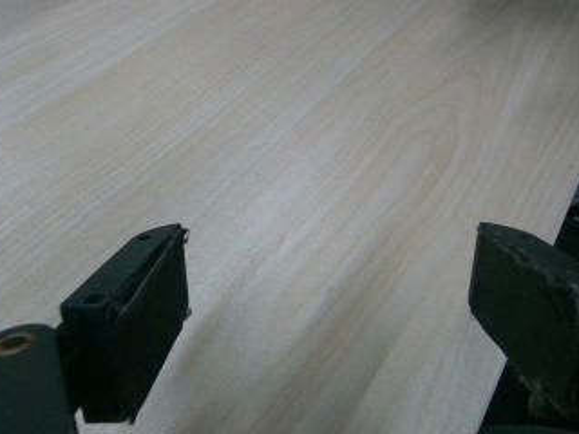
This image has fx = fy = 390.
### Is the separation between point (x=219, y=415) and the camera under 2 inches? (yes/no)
no

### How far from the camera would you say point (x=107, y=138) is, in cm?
Relative to the camera, point (x=107, y=138) sits at a depth of 15.2 centimetres.

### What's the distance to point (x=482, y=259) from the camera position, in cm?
Point (x=482, y=259) lies at roughly 8.9 centimetres from the camera.

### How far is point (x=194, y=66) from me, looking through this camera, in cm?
Seen from the camera, point (x=194, y=66) lies at a depth of 17.7 centimetres.

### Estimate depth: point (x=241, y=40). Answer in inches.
Point (x=241, y=40) is at a depth of 7.4 inches.

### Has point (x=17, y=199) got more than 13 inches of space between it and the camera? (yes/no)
no

